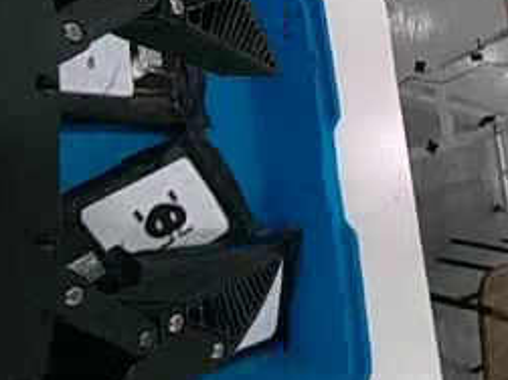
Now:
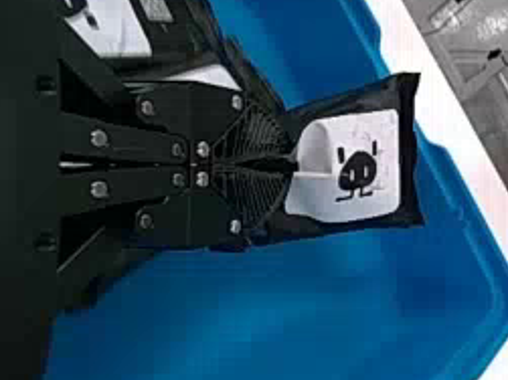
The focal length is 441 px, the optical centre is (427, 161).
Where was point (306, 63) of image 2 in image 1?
[271, 118]
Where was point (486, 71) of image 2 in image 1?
[476, 132]
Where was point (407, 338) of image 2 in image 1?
out of view
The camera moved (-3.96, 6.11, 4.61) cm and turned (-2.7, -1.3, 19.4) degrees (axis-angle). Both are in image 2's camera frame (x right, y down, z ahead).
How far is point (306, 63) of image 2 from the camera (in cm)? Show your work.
Match in image 1: (271, 118)
Lens distortion: small
With the camera's turn undone = (271, 118) rotated by (2.7, 1.3, -19.4) degrees = (273, 150)
Shift in y = 150 - 63 = 87 px
Pixels from centre = 150 - 161 = -11 px
Depth = (focal length * move down - pixels from centre * move ahead) / shift = (441 * 6.11 - (-11) * 4.61) / 87 = (2694.51 - (-50.71)) / 87 = 2745.22 / 87 = 31.6 cm
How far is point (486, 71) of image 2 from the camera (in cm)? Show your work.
Match in image 1: (476, 132)
Lens distortion: small
With the camera's turn undone = (476, 132) rotated by (2.7, 1.3, -19.4) degrees = (470, 95)
Shift in y = 95 - 71 = 24 px
Pixels from centre = 95 - 161 = -66 px
Depth = (focal length * move down - pixels from centre * move ahead) / shift = (441 * 6.11 - (-66) * 4.61) / 24 = (2694.51 - (-304.26)) / 24 = 2998.77 / 24 = 124.9 cm
